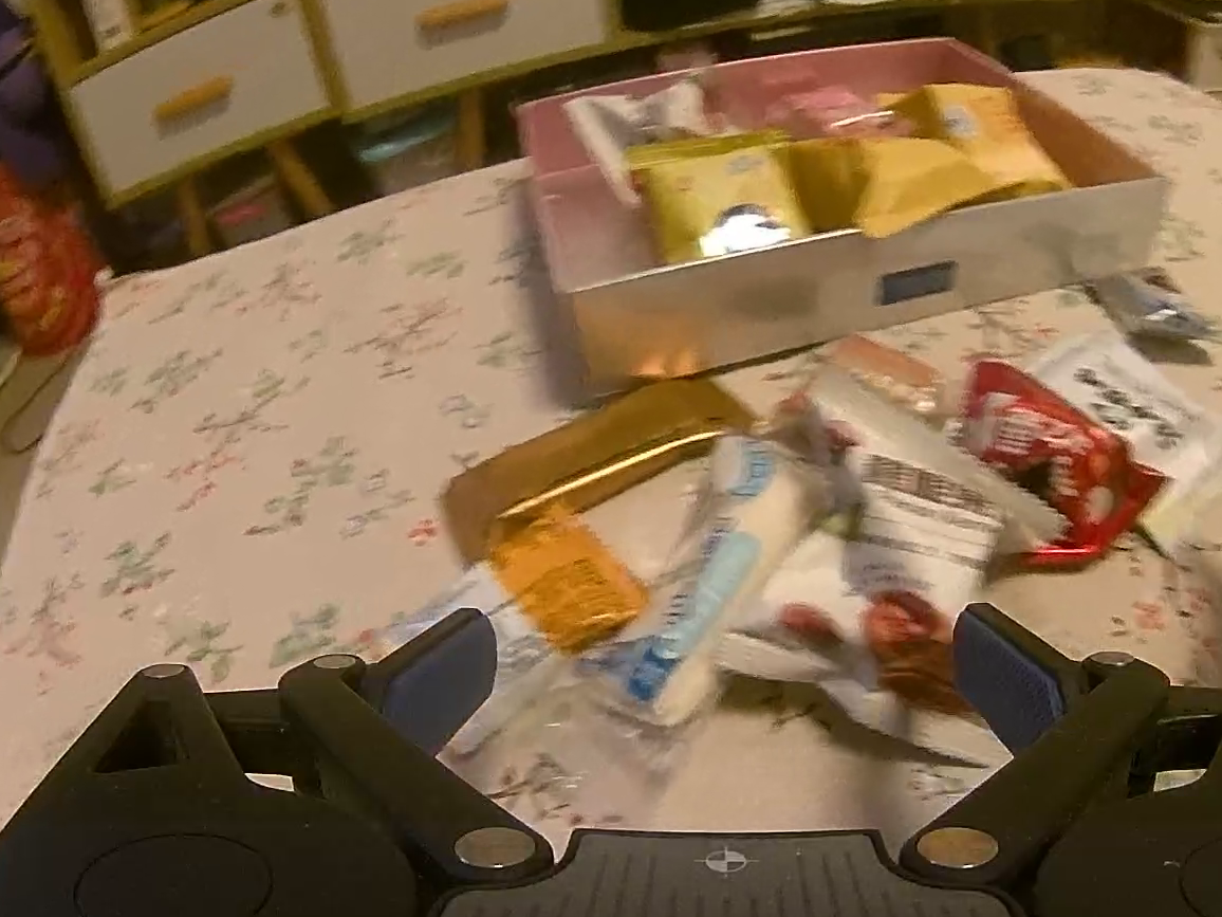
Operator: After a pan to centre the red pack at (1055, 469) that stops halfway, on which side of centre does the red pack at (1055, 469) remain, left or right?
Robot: Right
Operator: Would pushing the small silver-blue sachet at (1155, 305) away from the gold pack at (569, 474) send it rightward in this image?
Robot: Yes
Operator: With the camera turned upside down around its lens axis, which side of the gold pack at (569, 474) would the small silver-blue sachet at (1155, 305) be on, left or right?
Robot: Left
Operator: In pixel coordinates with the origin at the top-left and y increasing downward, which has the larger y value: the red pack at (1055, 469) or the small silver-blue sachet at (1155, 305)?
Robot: The red pack
